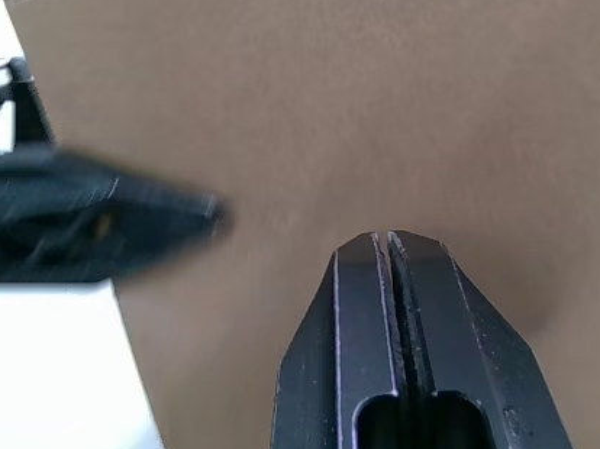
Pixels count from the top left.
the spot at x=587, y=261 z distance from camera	0.100 m
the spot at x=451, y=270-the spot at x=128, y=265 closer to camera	the spot at x=451, y=270
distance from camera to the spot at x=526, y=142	0.094 m
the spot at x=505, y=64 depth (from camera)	0.090 m
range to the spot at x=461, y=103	0.093 m
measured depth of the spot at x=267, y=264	0.109 m
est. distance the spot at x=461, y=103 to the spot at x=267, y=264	0.046 m
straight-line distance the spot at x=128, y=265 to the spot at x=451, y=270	0.060 m
